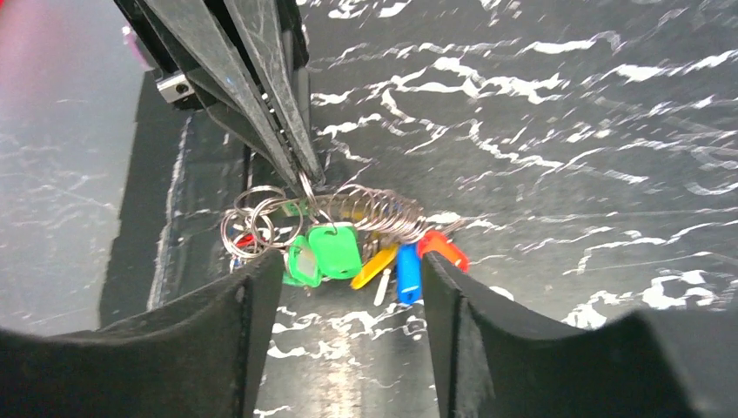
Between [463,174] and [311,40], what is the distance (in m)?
0.212

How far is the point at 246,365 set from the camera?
0.102 meters

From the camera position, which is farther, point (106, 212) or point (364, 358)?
point (106, 212)

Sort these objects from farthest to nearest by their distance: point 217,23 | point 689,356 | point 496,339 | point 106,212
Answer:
point 106,212 → point 217,23 → point 496,339 → point 689,356

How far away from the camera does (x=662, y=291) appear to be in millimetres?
263

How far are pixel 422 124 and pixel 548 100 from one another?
110 millimetres

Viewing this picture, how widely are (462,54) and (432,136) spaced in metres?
0.091

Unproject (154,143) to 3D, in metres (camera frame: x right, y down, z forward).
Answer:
(-0.213, -0.069, 0.372)

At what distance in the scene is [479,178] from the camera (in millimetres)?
310

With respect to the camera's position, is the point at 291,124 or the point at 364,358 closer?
the point at 291,124

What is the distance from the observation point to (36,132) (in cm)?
40.3

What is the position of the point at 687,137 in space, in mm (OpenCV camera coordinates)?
(252, -60, 295)

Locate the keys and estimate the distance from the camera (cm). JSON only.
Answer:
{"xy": [333, 250], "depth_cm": 17.0}

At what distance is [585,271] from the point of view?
27.5 cm

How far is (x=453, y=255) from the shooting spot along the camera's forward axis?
0.881 feet

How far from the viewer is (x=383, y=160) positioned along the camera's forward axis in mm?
329

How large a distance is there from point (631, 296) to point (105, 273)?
42.6 centimetres

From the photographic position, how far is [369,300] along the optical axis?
29.2 cm
